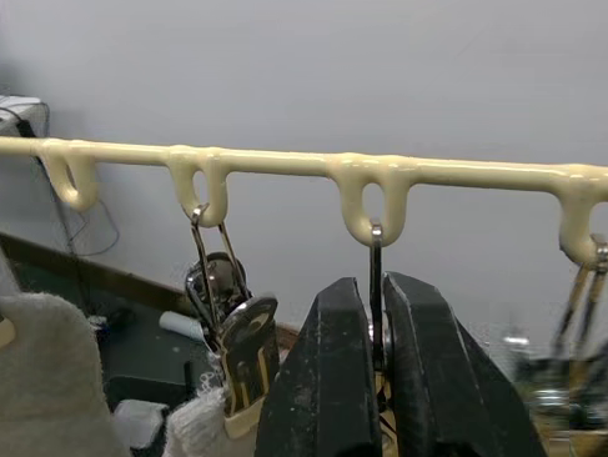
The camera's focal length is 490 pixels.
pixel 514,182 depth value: 10.4 centimetres
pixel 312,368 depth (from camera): 7.2 centimetres
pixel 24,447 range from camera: 17.5 centimetres
